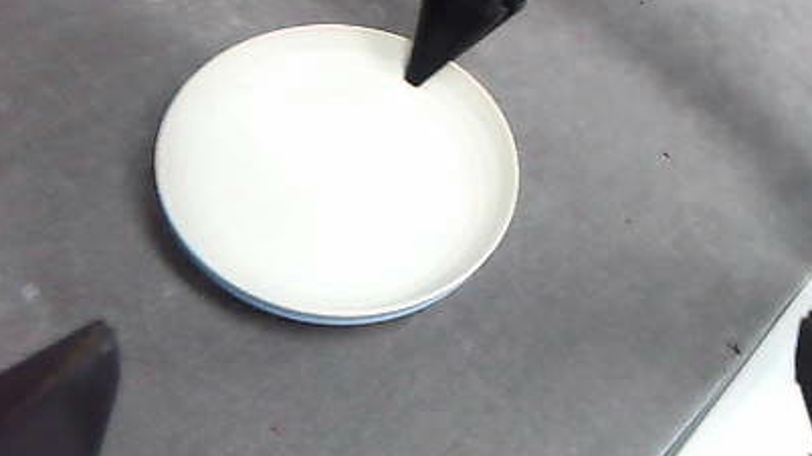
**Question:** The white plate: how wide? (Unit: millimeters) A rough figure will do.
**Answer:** 219 mm.

